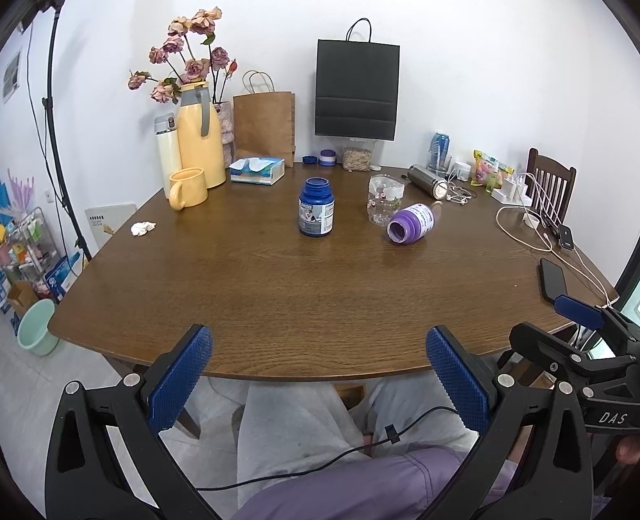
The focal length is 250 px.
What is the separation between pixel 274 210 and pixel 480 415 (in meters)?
0.534

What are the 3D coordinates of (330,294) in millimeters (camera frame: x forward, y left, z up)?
(350, -15, -48)

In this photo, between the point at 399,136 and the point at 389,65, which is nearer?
the point at 389,65

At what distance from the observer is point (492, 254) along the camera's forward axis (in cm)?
45.4

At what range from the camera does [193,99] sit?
1.618 feet

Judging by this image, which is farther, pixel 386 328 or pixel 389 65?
pixel 389 65

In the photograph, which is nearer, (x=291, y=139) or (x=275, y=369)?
(x=275, y=369)

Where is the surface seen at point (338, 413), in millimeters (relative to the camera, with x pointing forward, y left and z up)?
(370, -31, -260)

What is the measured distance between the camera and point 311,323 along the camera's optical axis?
30.8 cm

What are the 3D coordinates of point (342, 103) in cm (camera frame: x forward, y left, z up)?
(65.1, -6.8, 46.6)

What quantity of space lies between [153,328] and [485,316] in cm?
47.4

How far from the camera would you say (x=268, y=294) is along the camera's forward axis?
1.128ft

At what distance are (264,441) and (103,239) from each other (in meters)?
1.378

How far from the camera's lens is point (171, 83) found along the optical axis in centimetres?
55.4

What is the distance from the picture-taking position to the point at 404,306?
336 mm

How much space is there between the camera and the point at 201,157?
0.578 meters

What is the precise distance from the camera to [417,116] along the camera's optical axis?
77.6 cm

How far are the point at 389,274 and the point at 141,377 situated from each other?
1.205 ft

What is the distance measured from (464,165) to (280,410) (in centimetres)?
102.4

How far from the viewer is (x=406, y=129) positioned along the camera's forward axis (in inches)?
31.81

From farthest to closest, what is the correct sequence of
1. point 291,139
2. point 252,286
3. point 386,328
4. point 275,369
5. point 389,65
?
point 291,139 → point 389,65 → point 252,286 → point 386,328 → point 275,369

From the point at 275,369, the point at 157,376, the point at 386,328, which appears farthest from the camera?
the point at 386,328

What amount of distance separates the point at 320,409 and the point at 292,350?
145 mm
